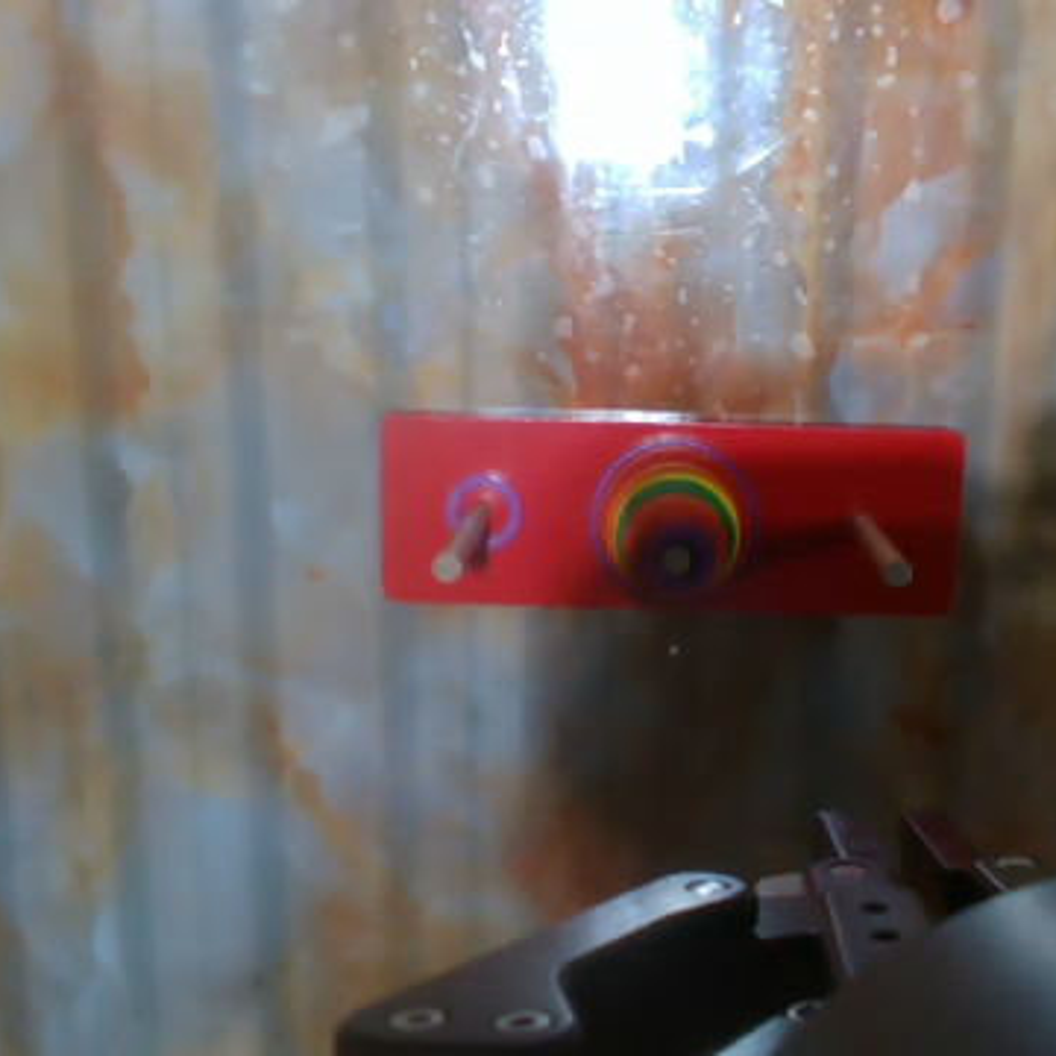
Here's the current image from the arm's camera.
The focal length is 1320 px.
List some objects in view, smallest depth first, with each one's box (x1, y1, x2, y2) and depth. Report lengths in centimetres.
colorful stacking ring: [593, 437, 751, 598]; 35.9 cm
red peg board: [381, 414, 965, 616]; 40.8 cm

